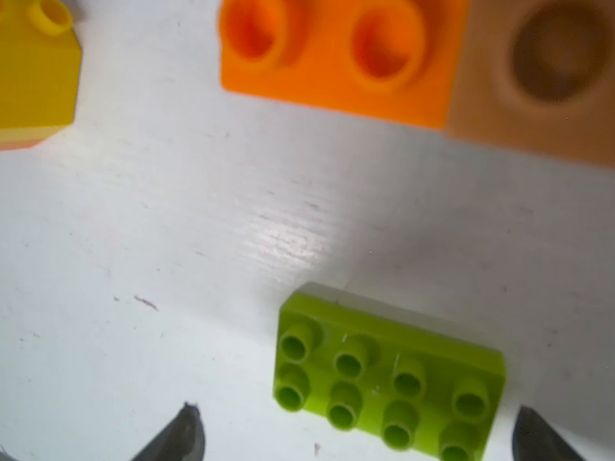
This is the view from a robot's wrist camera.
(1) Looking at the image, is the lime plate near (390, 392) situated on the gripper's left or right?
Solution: right
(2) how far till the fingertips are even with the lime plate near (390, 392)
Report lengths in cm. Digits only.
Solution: 0.8
